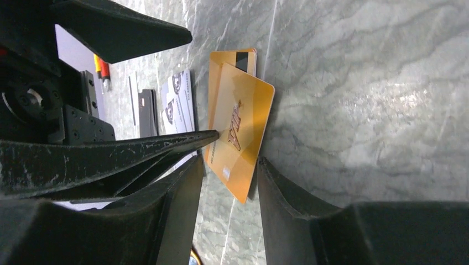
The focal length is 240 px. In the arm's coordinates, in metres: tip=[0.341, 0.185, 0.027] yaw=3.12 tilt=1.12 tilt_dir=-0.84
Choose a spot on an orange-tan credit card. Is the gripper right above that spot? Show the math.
Orange-tan credit card: at (245, 96)
Where the gripper would land: (229, 161)
Offset right in the image ≈ -0.002 m
Offset up in the image ≈ 0.040 m
Image right, in the arm's axes = (cos(yaw), sin(yaw)) = (cos(3.12), sin(3.12)) = (-1.000, 0.022)
Image up, in the arm's axes = (-sin(yaw), cos(yaw)) = (-0.022, -1.000)
Move = offset right · image right + offset up · image up = -0.002 · (-1.000, 0.022) + 0.040 · (-0.022, -1.000) = (0.001, -0.040) m
Target = tip + move = (0.341, 0.185) + (0.001, -0.040) = (0.342, 0.145) m
Distance to move = √(0.001² + (-0.040)²) = 0.040 m
Lined up (within 0.02 m)? 0.040 ≥ 0.02, so no
